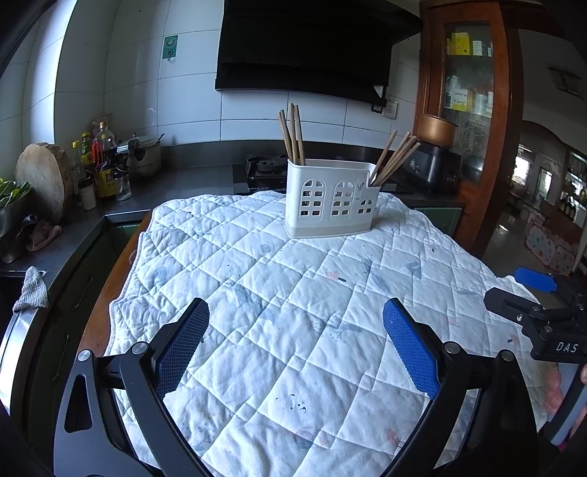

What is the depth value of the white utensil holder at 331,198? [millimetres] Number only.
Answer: 412
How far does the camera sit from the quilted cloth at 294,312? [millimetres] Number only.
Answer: 277
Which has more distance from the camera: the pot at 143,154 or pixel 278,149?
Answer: pixel 278,149
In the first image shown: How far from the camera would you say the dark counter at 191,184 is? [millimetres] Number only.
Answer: 765
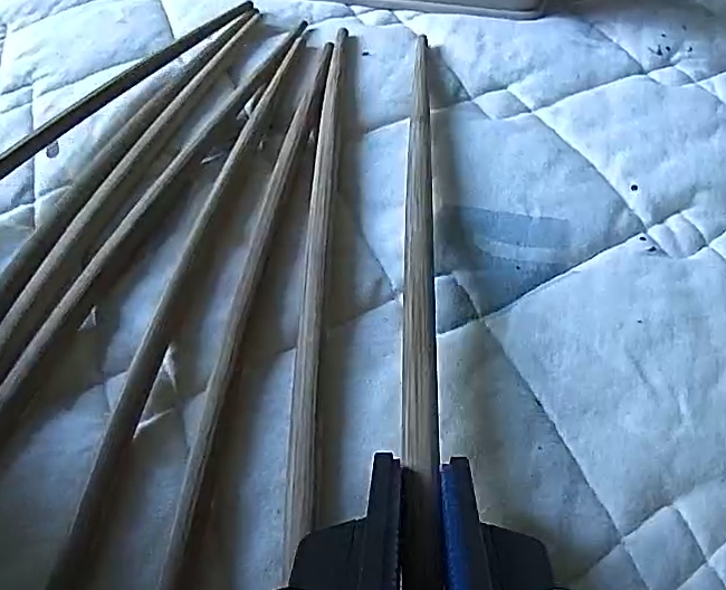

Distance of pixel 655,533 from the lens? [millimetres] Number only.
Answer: 127
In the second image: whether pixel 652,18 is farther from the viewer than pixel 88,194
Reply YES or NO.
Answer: YES.
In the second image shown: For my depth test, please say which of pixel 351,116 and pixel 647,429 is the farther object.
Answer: pixel 351,116
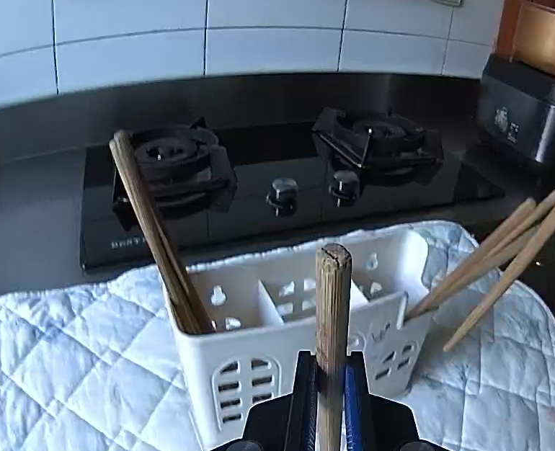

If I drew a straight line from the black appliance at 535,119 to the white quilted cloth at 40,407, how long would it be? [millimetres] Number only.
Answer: 962
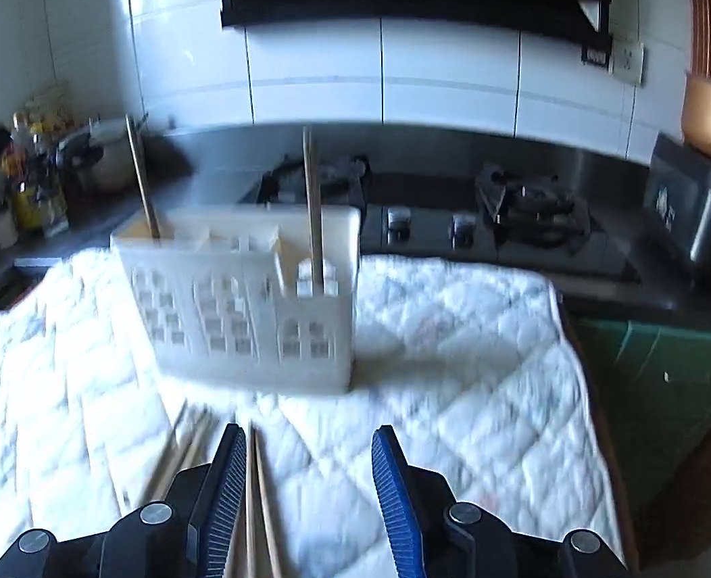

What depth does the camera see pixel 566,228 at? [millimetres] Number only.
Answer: 704
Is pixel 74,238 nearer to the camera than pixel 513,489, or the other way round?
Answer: pixel 513,489
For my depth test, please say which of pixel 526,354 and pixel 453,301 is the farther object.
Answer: pixel 453,301
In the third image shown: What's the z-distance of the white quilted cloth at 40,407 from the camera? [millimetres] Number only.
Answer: 336
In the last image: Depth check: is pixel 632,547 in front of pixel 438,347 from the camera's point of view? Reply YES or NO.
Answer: YES.
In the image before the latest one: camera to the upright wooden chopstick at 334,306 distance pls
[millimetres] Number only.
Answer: 109
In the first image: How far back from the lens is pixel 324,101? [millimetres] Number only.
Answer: 1024
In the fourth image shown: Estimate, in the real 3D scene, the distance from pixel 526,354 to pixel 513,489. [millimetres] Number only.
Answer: 159
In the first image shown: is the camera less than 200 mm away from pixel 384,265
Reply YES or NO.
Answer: NO.
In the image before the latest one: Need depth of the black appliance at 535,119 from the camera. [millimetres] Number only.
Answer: 796
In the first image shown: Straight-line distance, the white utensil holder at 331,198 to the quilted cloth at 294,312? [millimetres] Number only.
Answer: 226
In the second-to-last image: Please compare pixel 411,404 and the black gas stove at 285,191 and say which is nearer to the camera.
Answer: pixel 411,404
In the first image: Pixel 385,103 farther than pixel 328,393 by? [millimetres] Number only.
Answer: 851
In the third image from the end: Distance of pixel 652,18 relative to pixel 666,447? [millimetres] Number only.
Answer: 222
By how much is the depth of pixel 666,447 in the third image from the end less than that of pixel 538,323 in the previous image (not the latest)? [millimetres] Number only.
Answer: 298
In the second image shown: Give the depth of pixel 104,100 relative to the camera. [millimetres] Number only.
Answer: 231
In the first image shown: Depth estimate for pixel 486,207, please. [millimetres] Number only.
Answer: 835
